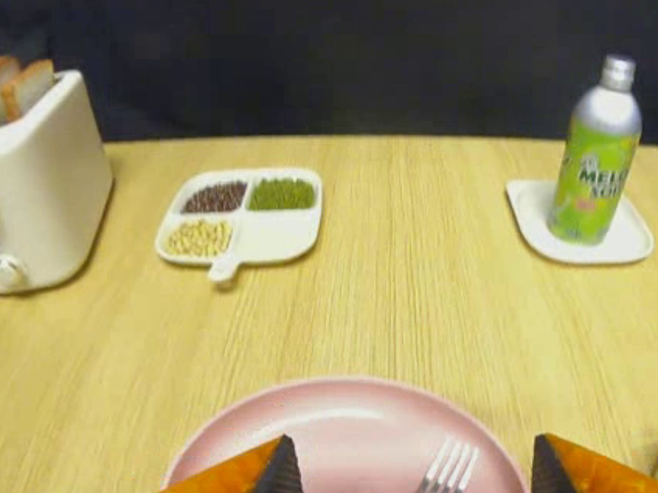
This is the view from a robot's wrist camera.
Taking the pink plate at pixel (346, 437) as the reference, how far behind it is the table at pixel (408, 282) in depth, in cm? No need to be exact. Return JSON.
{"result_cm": 12}
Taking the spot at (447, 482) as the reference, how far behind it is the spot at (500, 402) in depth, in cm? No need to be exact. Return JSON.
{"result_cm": 5}
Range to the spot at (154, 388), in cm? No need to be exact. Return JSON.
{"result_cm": 33}
